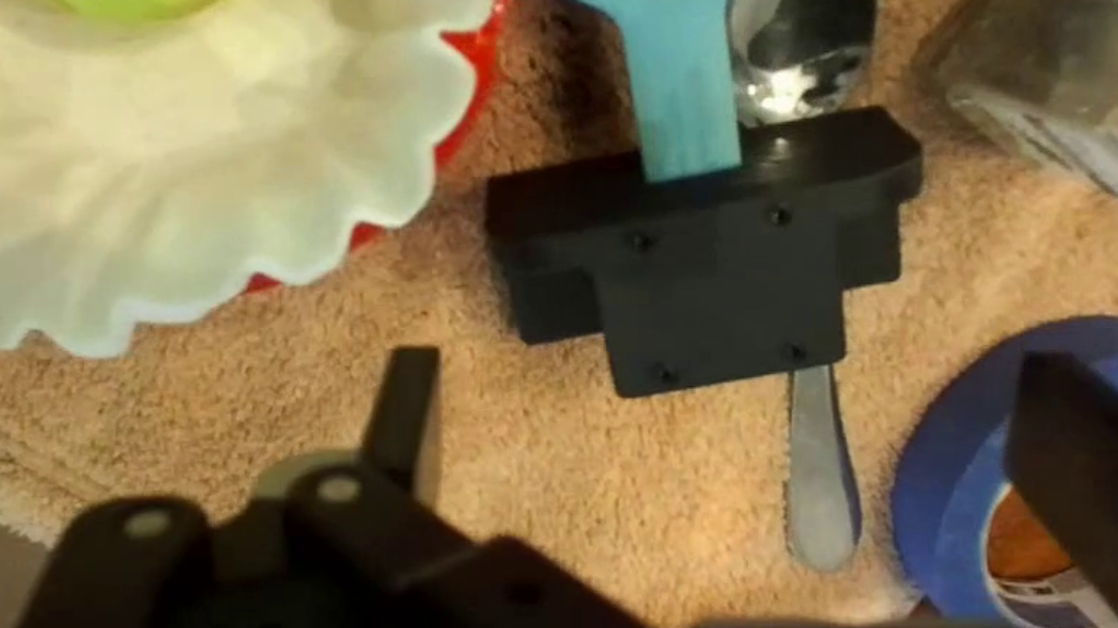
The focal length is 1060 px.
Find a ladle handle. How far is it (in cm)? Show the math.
Pixel: (677, 50)
Opposite edges: (633, 95), (731, 76)
Span in pixels = sqrt((731 - 633)^2 + (95 - 76)^2) = 100 px
Real span: about 2.2 cm
Distance = focal length * real span / span in pixels = 1060 * 2.2 / 100 = 23.3 cm
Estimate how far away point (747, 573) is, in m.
0.329
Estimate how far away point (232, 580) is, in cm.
11.0
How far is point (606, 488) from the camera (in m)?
0.313
